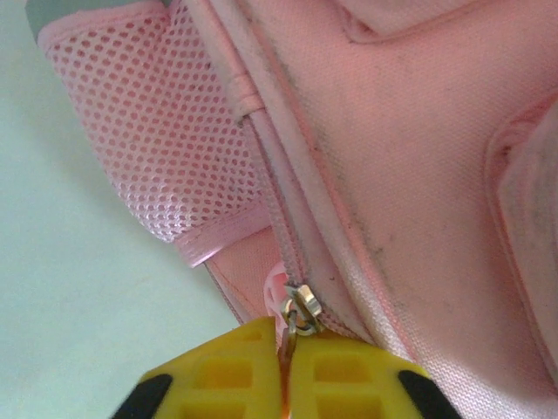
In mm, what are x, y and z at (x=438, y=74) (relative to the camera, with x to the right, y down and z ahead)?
(37, -31, 79)

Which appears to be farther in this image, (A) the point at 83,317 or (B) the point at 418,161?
(A) the point at 83,317

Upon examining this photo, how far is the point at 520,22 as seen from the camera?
81mm

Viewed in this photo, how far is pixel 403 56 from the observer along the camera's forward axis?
0.079 m

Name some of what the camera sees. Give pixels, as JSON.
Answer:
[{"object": "mesh side pocket", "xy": [166, 148]}]

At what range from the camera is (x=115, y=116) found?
10.8 cm

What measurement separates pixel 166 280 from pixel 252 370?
0.096m

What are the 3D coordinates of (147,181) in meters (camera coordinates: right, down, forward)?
(-0.044, -0.009, 0.113)

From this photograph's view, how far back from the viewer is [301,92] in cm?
7.3

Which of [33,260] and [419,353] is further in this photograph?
[33,260]

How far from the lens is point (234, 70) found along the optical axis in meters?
0.075

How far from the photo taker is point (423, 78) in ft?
0.259

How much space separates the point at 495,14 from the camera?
80mm

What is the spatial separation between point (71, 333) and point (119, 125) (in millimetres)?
104

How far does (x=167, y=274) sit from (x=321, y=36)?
11.8cm

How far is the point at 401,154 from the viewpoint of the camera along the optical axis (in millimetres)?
79

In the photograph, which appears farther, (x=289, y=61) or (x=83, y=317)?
(x=83, y=317)

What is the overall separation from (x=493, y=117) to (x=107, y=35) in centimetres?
10.8
